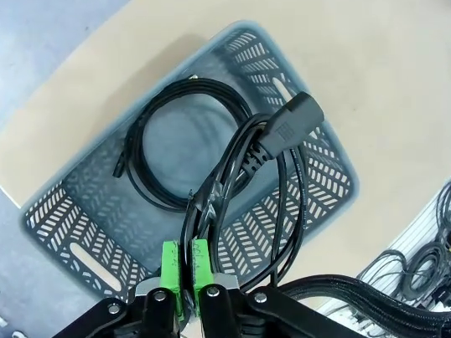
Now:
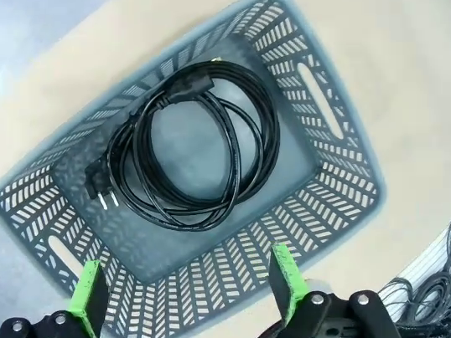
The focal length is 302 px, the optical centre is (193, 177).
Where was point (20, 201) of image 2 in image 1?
[42, 216]
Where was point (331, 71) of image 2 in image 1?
[301, 86]
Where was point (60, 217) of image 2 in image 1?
[77, 224]
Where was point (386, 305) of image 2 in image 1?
[380, 277]
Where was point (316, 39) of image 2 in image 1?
[286, 61]
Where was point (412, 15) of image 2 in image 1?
[385, 9]
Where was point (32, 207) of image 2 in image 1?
[52, 220]
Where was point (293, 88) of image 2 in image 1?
[271, 95]
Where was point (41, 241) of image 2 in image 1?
[64, 249]
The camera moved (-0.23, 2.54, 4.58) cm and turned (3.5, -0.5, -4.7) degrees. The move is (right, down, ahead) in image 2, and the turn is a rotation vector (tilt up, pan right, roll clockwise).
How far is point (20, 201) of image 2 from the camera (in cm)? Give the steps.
Match in image 1: (42, 216)
Lens distortion: too large to triangulate
Estimated depth ≈ 25.7 cm
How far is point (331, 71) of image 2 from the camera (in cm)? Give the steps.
Match in image 1: (301, 86)
Lens distortion: too large to triangulate
Estimated depth ≈ 21.0 cm
